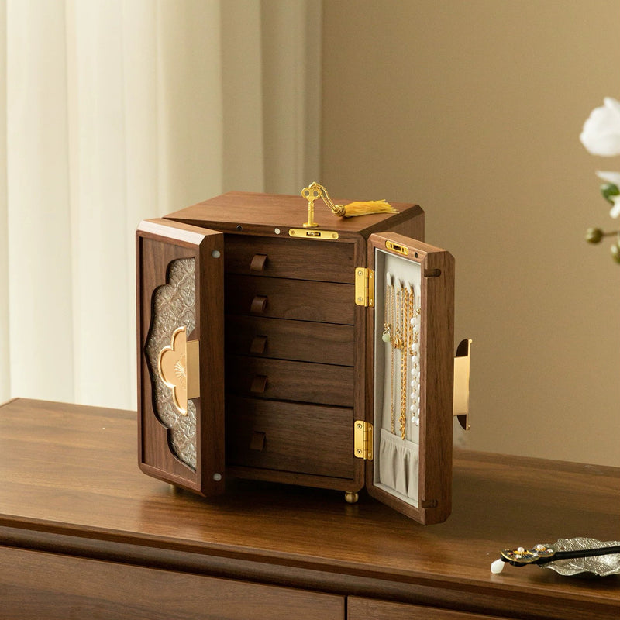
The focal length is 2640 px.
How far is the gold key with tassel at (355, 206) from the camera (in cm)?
267.9
